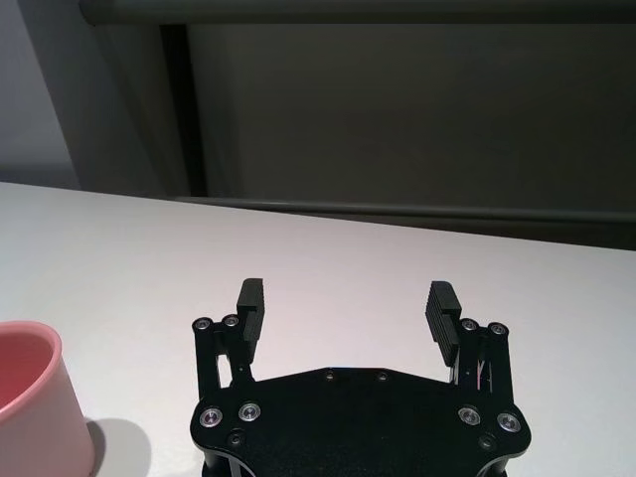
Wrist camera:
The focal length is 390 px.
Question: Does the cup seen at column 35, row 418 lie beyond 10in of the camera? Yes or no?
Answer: No.

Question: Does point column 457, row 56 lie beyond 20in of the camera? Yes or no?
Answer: Yes.

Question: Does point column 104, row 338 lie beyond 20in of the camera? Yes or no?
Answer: No.

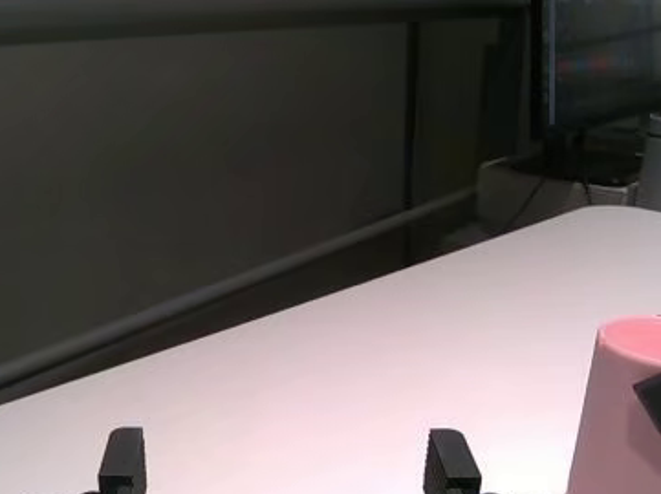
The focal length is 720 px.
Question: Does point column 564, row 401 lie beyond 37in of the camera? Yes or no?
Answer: No.

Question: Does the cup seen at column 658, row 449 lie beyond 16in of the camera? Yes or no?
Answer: No.

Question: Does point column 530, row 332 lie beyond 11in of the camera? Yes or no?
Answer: Yes.

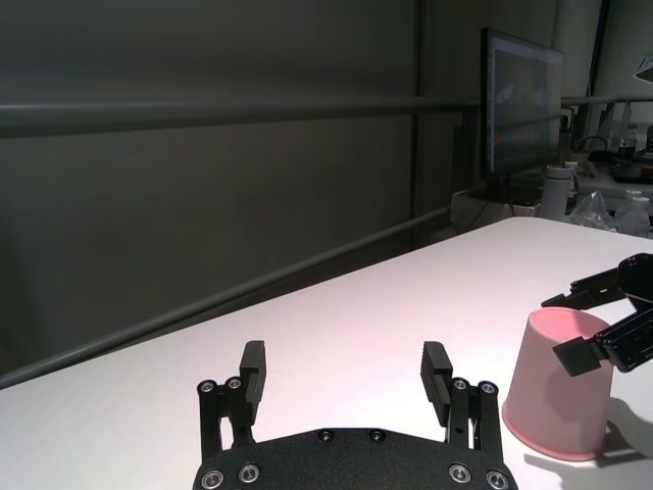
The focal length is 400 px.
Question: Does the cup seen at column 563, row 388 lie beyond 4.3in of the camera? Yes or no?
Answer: Yes.

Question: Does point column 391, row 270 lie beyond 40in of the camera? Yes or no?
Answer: No.

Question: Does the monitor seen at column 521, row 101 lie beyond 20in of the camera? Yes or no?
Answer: Yes.

